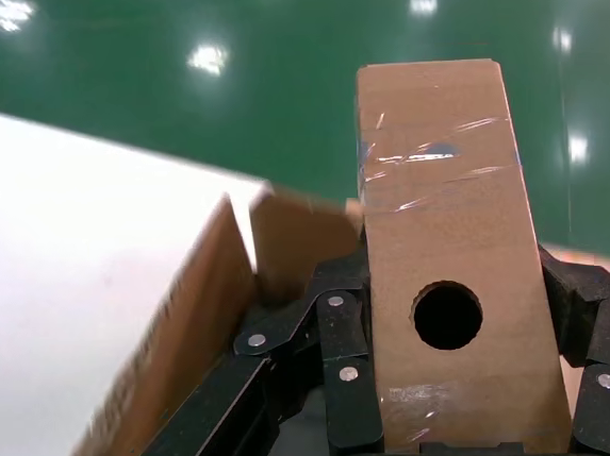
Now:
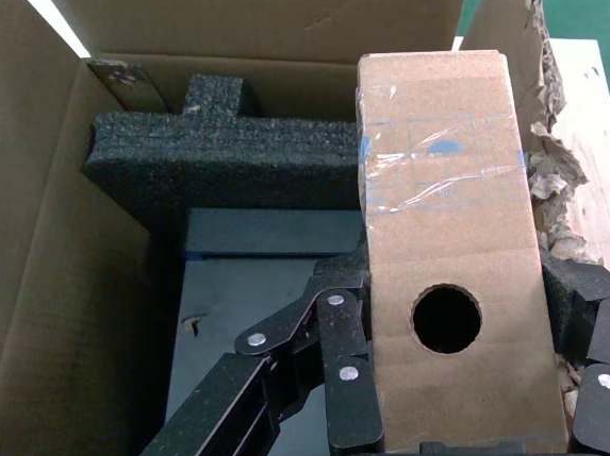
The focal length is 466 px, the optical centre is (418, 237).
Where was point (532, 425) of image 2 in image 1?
moved
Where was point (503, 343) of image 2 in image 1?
moved
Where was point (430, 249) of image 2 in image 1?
moved
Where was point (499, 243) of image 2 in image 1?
moved
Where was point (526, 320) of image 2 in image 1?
moved
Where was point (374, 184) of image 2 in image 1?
moved
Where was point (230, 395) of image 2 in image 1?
on the gripper
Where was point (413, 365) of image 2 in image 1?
moved
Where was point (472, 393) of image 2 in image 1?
moved
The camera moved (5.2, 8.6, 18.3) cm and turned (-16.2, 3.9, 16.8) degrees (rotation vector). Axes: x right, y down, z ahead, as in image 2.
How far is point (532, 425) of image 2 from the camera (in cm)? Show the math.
In image 1: it moved, so can't triangulate
Depth by eye ≈ 12.1 cm
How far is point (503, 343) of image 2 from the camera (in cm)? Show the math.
In image 1: it moved, so can't triangulate
Depth by eye ≈ 12.7 cm
